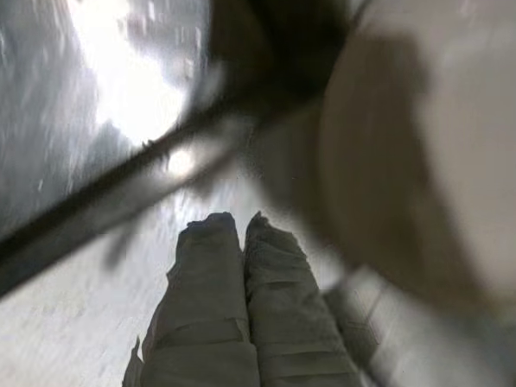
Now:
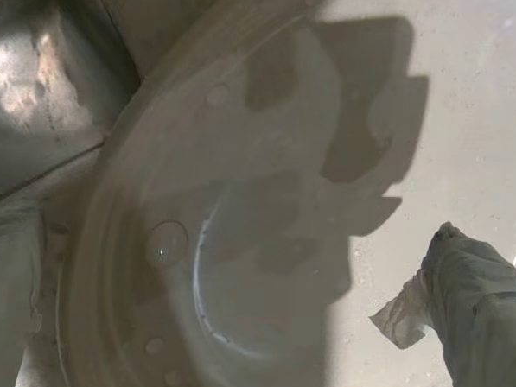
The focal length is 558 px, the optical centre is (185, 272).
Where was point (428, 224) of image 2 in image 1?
out of view
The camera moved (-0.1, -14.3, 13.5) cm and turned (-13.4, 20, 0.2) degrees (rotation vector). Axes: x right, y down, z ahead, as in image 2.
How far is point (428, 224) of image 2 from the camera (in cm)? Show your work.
In image 1: out of view, so can't triangulate
Estimated depth ≈ 17.6 cm
